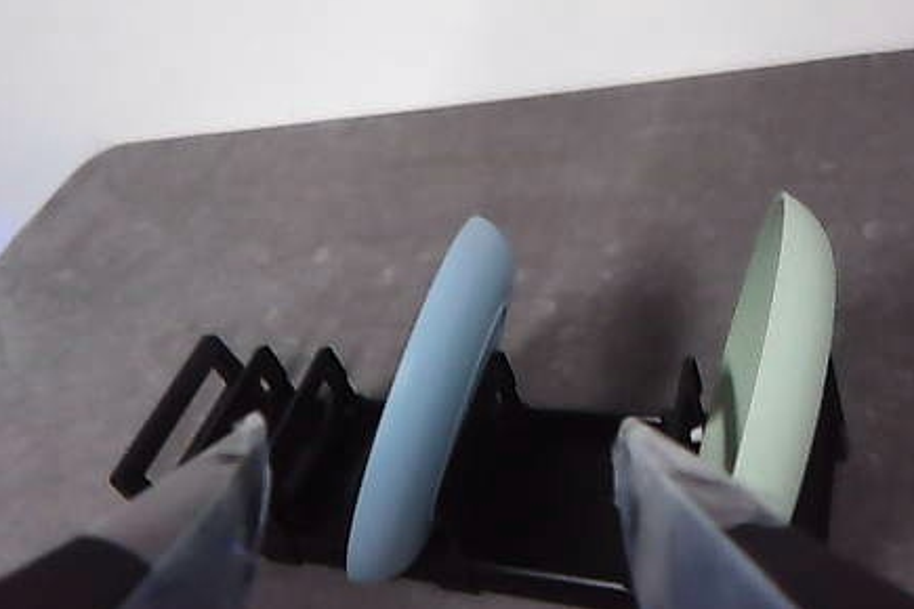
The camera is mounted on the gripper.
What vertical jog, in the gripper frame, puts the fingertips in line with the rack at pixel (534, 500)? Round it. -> Move the gripper 25 centimetres down.
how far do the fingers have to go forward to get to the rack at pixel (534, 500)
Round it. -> Around 34 centimetres to go.
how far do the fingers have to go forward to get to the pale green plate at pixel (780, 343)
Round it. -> Around 18 centimetres to go.
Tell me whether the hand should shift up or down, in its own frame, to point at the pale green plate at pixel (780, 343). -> You'd move down.
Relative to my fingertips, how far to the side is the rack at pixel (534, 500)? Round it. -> Maybe 5 centimetres to the right.
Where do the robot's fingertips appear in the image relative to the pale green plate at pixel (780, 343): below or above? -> The robot's fingertips appear below the pale green plate at pixel (780, 343) in the image.
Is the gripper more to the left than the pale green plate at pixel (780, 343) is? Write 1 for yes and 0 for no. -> 1
